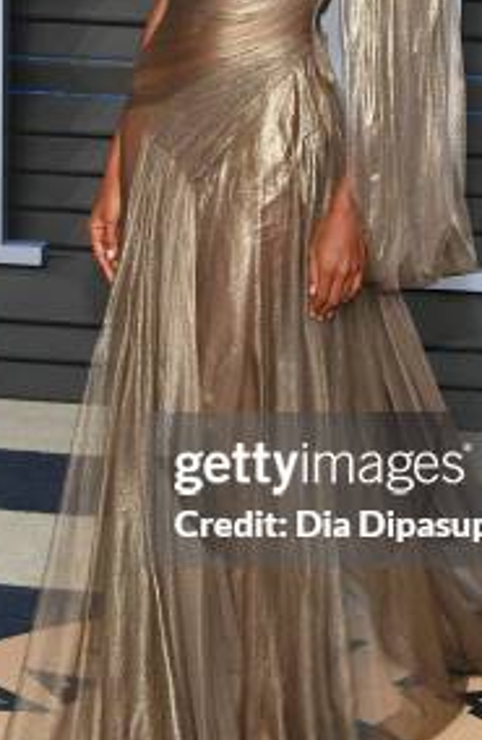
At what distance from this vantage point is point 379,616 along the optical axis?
328cm

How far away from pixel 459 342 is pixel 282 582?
211 centimetres

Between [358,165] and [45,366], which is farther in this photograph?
[45,366]

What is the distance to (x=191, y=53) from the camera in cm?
291

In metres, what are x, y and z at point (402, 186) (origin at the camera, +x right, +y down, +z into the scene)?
(0.25, -0.28, 2.91)

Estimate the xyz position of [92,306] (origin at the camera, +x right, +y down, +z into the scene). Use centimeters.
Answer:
(-40, -17, 515)

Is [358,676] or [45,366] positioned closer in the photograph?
[358,676]

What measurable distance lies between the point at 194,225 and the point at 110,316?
201mm

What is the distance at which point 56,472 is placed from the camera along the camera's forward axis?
4.59m

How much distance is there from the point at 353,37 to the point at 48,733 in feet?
3.79

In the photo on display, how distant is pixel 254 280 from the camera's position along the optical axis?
2.91 metres

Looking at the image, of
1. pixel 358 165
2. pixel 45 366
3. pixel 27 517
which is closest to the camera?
pixel 358 165

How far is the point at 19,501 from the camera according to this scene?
4.36 m

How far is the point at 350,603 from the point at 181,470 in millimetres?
476

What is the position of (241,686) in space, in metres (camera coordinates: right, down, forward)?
(0.00, 0.49, 2.97)

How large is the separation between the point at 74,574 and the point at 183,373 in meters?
0.36

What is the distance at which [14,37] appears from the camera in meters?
5.17

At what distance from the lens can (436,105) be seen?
299cm

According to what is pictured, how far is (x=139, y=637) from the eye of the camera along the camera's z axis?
2854 mm

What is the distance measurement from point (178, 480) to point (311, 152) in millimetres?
542

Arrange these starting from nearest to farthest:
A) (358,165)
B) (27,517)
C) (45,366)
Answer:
(358,165) < (27,517) < (45,366)

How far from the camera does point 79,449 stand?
2977mm

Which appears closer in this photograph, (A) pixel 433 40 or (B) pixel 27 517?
(A) pixel 433 40
